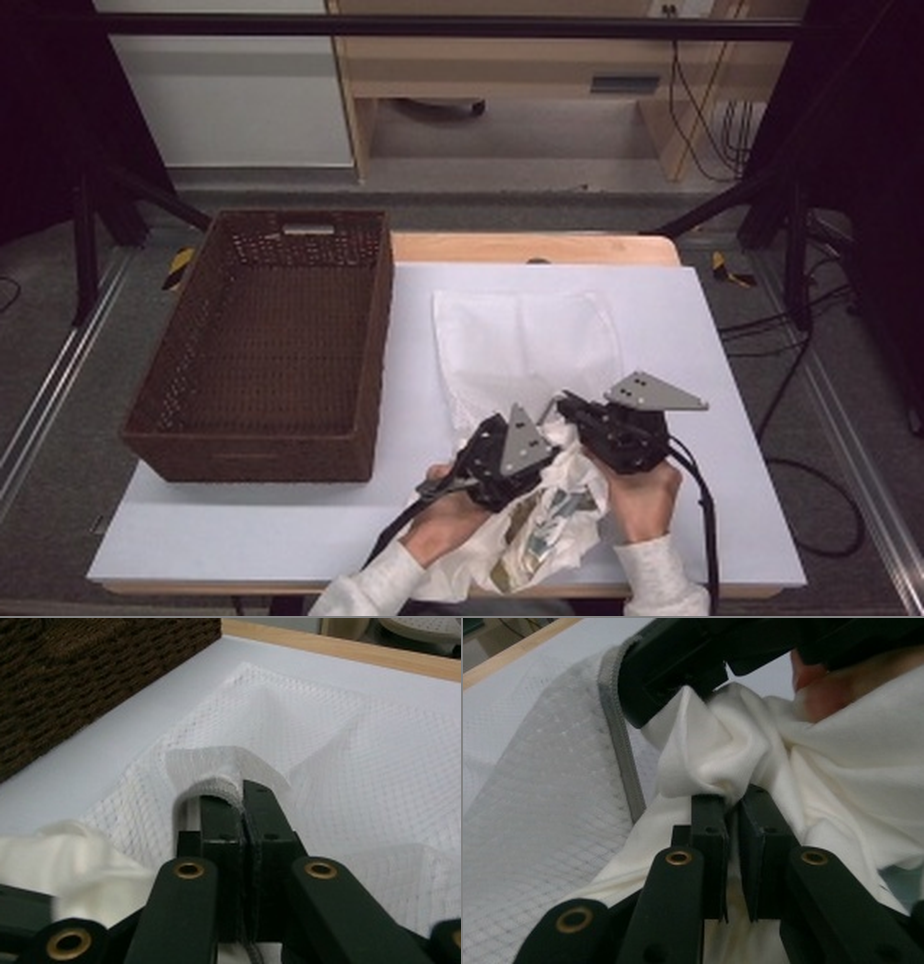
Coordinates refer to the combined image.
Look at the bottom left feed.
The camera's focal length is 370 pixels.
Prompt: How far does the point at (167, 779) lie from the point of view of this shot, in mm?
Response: 272mm from the camera.

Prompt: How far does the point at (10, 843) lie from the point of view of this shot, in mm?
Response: 200mm from the camera.

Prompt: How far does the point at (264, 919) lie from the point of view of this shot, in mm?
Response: 81mm from the camera.

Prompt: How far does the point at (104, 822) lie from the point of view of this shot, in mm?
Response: 245mm from the camera.

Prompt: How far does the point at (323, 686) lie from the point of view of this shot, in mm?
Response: 352mm from the camera.

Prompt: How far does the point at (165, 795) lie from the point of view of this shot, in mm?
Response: 260mm from the camera.

